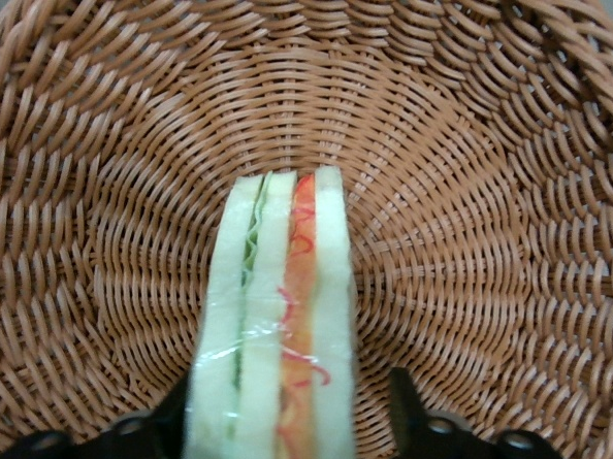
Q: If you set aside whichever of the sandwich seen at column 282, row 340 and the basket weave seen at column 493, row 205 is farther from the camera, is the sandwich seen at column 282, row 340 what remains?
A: yes
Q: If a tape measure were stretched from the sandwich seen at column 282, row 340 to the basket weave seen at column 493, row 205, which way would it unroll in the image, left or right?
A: right
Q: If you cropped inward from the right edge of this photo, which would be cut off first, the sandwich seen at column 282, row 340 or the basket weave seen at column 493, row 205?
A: the basket weave
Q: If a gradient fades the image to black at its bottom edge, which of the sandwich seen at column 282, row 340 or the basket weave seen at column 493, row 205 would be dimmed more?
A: the sandwich
